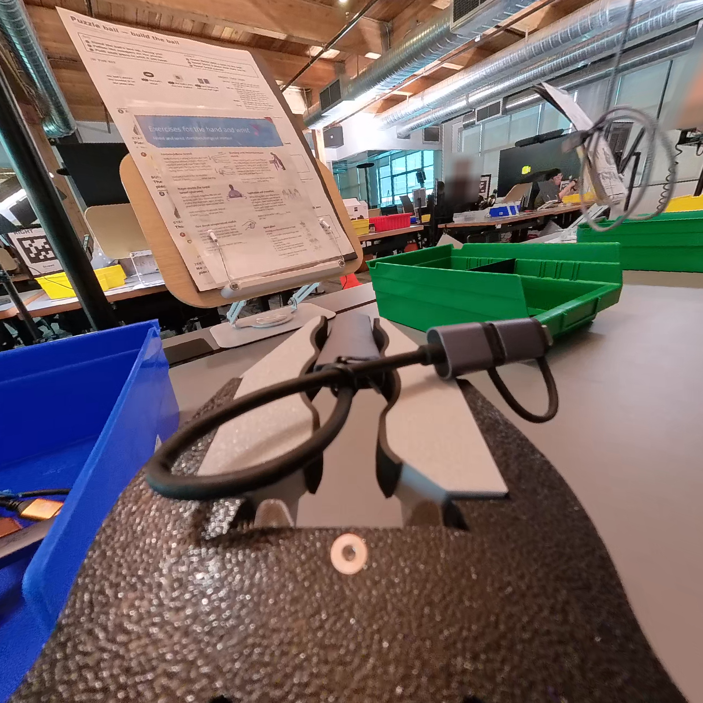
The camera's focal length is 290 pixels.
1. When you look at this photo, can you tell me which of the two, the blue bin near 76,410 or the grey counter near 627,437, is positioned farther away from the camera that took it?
the blue bin
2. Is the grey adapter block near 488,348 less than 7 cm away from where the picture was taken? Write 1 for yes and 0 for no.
0
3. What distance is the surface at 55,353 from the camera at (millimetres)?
273 mm
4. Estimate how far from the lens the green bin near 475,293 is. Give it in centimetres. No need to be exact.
34 cm
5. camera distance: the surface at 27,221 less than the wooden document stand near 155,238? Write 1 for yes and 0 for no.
0
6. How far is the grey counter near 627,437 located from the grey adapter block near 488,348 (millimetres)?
215 mm
